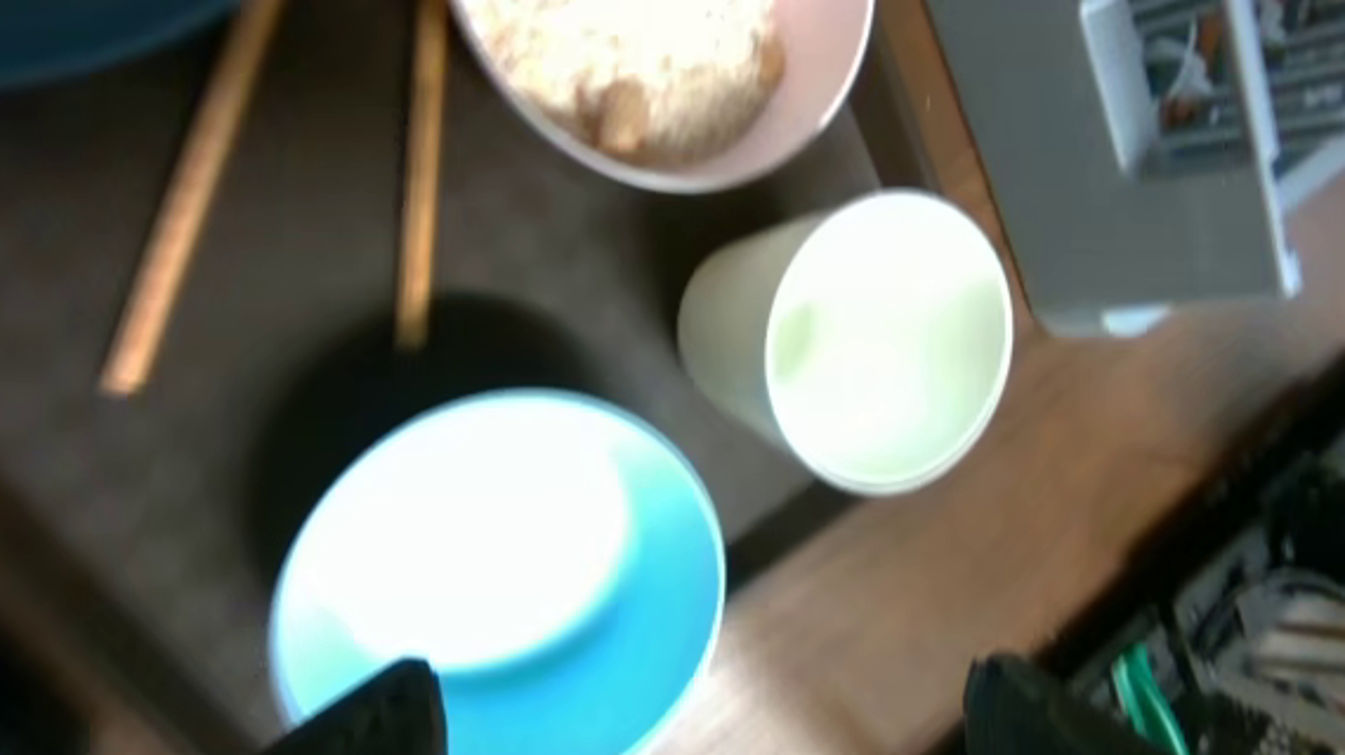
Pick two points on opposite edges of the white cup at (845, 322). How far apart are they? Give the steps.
Real size ≈ 7.4 cm
Endpoints: (810, 216), (901, 491)
Apparent size = √((901 − 810)² + (491 − 216)²) = 290 px
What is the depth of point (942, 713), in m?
0.348
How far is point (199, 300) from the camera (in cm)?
20.2
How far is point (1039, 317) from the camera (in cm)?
32.7
